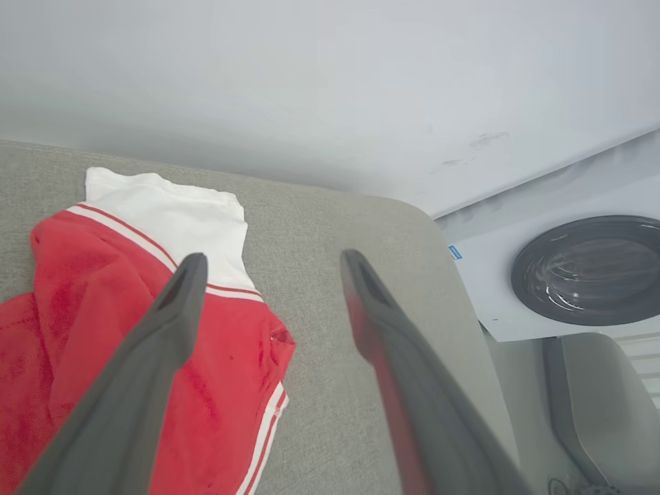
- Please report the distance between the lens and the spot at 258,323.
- 264 millimeters
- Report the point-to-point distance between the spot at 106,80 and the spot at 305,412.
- 367 millimeters
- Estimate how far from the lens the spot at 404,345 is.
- 75 millimeters
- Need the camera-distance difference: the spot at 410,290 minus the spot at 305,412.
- 211 millimeters
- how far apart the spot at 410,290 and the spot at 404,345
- 433 millimeters
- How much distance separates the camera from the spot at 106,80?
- 303 millimeters
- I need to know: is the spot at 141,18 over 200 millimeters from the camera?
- yes
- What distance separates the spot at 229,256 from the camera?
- 287 millimeters
